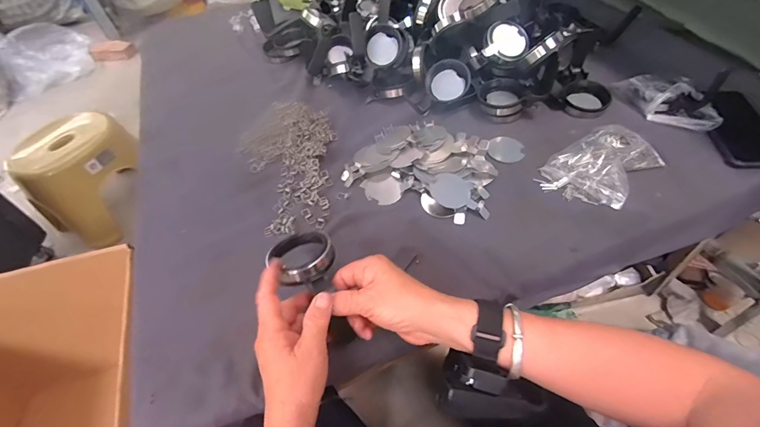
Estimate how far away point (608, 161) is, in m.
0.49
